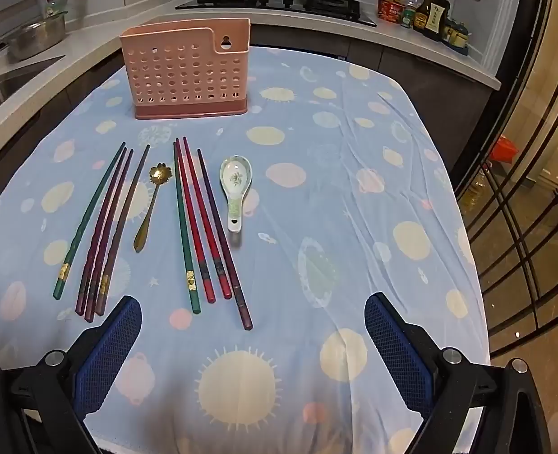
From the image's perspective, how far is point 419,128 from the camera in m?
0.462

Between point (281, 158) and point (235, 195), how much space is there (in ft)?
0.294

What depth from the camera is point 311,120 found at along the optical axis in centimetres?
41.7

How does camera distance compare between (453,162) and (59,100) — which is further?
(453,162)

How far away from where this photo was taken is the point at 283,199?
1.022ft

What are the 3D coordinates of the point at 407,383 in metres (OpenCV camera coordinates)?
(0.043, 0.051, 0.075)

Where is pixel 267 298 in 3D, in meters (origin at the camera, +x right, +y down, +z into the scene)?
(-0.009, 0.063, 0.242)

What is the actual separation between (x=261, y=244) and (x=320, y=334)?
10.5cm

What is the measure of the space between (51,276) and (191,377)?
0.182 metres

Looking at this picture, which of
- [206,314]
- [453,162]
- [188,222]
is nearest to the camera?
[206,314]

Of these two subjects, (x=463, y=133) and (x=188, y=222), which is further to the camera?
(x=463, y=133)

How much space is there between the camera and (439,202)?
0.347m

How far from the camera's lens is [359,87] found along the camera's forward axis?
1.714 feet

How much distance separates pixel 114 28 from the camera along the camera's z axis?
617mm

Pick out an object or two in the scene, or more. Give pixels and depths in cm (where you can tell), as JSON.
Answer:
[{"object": "gold flower-headed spoon", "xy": [151, 202], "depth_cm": 29.0}, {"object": "pink perforated utensil holder", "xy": [187, 73], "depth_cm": 33.7}, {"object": "glass door", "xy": [546, 189]}, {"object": "white ceramic spoon", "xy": [237, 189], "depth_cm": 30.9}, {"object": "blue cloth", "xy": [343, 234], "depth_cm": 29.3}]

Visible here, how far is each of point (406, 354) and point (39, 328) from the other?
295 mm

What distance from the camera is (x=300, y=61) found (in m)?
0.545

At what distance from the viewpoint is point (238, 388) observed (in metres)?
0.191
